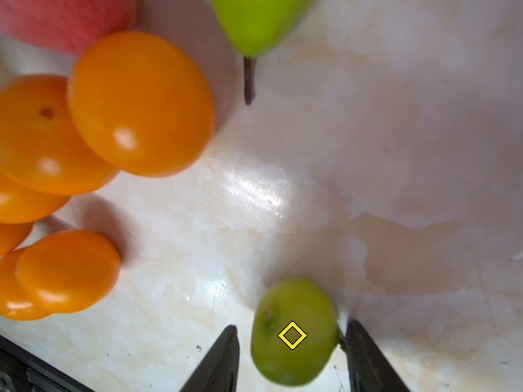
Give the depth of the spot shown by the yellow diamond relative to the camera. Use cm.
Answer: About 7.5 cm.
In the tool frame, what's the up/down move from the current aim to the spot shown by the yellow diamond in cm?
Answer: Up: 1.8 cm.
